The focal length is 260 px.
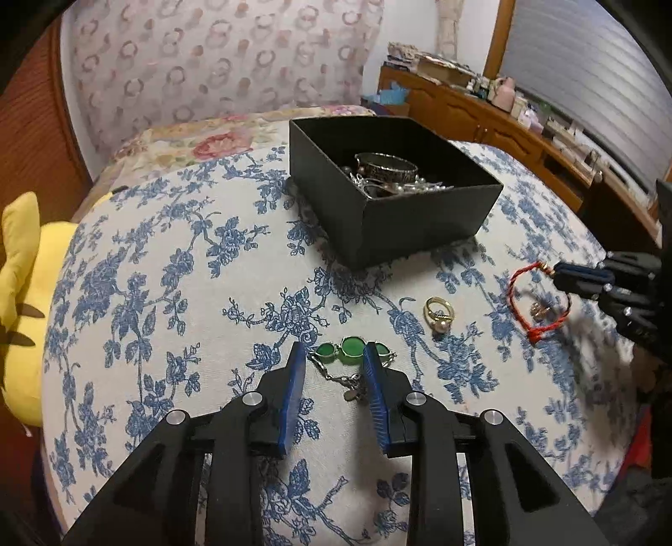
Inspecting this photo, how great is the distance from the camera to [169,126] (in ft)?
2.931

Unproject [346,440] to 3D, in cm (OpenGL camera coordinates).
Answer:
(0.5, -7.3, -10.7)

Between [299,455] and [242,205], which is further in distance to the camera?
[242,205]

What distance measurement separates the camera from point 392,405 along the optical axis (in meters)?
0.078

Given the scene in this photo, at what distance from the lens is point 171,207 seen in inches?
7.50

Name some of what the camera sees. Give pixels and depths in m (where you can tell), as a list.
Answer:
- green-stone bracelet (350, 348)
- worktop (168, 294): 0.141 m
- black box (402, 218): 0.138 m
- gold ring (438, 312)

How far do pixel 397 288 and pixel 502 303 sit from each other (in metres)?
0.085

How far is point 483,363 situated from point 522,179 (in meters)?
0.350

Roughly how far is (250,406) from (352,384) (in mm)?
62

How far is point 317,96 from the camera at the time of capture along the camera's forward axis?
1645 mm

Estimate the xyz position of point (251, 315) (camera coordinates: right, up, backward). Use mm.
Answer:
(-47, -17, -140)

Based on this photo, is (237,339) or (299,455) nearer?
(299,455)

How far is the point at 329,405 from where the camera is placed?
11.6cm

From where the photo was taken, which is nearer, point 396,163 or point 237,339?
point 237,339

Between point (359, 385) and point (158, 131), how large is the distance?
136.7cm

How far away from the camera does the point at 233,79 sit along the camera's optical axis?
1289mm

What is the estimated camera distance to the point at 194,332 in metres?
0.130

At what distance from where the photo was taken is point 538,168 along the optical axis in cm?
89.1
